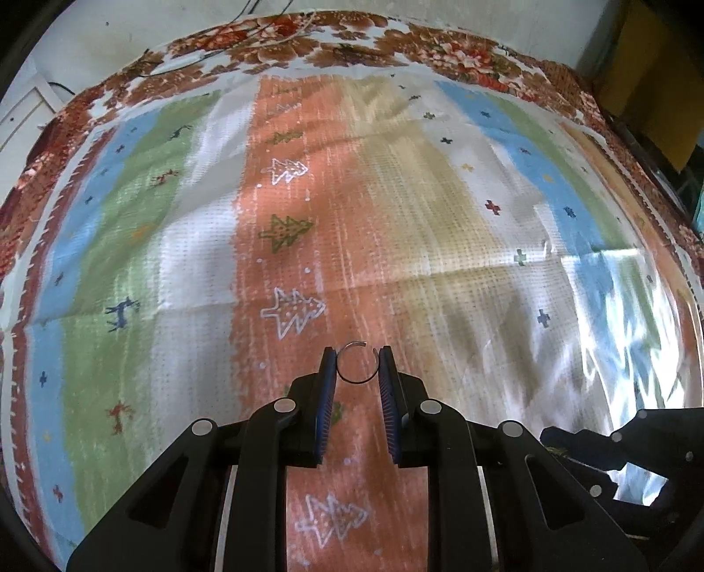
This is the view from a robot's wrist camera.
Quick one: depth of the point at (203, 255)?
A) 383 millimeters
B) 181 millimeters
B)

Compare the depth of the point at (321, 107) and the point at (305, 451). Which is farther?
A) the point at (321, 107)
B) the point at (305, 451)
A)

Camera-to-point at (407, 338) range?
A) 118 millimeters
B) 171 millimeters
B)

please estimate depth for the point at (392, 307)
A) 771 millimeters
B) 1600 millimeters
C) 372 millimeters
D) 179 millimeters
D)

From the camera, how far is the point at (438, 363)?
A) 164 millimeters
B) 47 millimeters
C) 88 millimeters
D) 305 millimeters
A)

